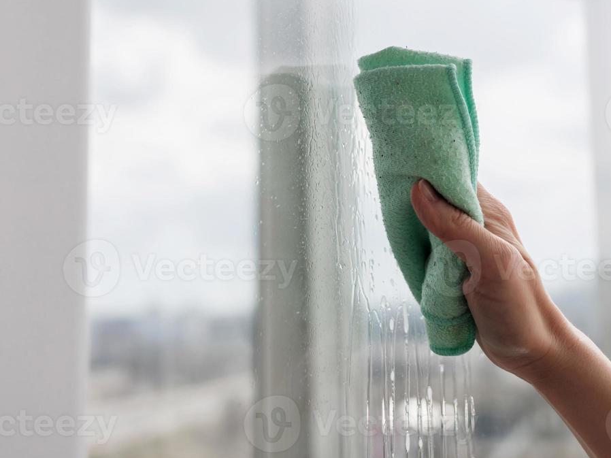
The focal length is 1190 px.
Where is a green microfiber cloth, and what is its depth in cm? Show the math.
Pixel: (435, 153)
Endpoints: (407, 49), (446, 353)
Span in pixels = √((446 - 407)² + (353 - 49)²) = 306 px
Physical span ≈ 26.0 cm
Depth = focal length · physical span / span in pixels = 1190 · 26.0 / 306 = 101.1 cm
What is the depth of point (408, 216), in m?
1.028
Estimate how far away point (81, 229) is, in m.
0.993
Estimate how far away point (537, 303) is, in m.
1.054
